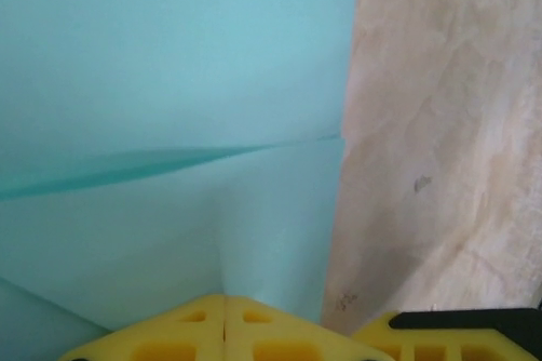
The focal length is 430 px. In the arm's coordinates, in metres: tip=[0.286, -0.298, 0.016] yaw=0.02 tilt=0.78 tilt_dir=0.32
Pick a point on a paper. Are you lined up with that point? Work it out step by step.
Paper: at (122, 59)
Spot straight below the gripper: (221, 313)
Offset right in the image ≈ -0.021 m
Offset up in the image ≈ 0.055 m
Image right, in the arm's axes = (cos(yaw), sin(yaw)) = (cos(0.02), sin(0.02)) = (1.000, 0.020)
Image up, in the arm's axes = (-sin(yaw), cos(yaw)) = (-0.020, 1.000)
Move = offset right × image right + offset up × image up = -0.021 × (1.000, 0.020) + 0.055 × (-0.020, 1.000) = (-0.022, 0.055) m
Target = tip + move = (0.286, -0.298) + (-0.022, 0.055) = (0.264, -0.243) m
Length of the move = √((-0.022)² + 0.055²) = 0.059 m
Lined up (within 0.02 m)? 0.059 ≥ 0.02, so no
